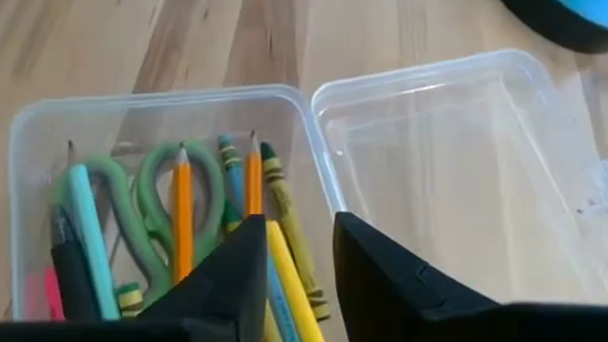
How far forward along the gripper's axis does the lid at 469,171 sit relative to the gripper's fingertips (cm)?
13.7 cm
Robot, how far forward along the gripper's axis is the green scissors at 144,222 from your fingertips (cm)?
5.7 cm
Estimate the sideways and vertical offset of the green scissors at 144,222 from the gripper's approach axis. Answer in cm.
5.7 cm left, then 3.0 cm down
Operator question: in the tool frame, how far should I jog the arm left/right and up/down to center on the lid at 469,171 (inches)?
4.6 in right, then 1.6 in down
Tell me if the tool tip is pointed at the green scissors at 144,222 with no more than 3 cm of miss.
no
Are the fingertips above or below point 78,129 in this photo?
below
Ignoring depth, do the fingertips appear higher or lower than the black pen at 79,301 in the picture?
higher
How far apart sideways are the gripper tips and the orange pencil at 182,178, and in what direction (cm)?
4.4 cm left
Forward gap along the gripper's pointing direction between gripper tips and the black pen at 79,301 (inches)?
0.9 in
